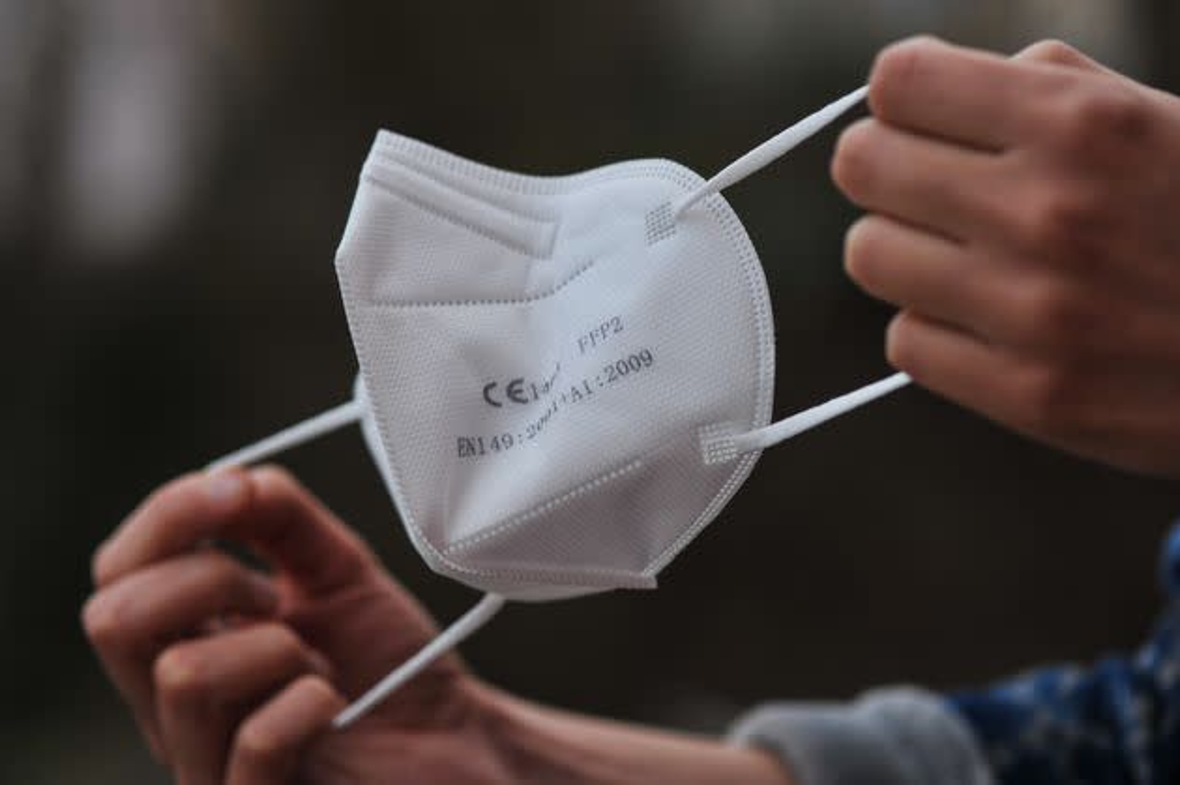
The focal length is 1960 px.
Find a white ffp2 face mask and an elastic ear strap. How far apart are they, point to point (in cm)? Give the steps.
White ffp2 face mask: pixel (557, 366), depth ~ 55.6 cm
Elastic ear strap: pixel (770, 150), depth ~ 52.3 cm
Difference across the image ~ 8.1 cm
Depth difference = 55.6 - 52.3 = 3.3 cm
Total distance = sqrt(difference across the image**2 + depth difference**2) = sqrt(8.1**2 + 3.3**2) = 8.7 cm
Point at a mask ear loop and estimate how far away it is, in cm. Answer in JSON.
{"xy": [737, 177], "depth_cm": 52.8}
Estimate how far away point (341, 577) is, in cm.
74.0
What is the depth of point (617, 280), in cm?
55.1
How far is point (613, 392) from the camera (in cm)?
54.2
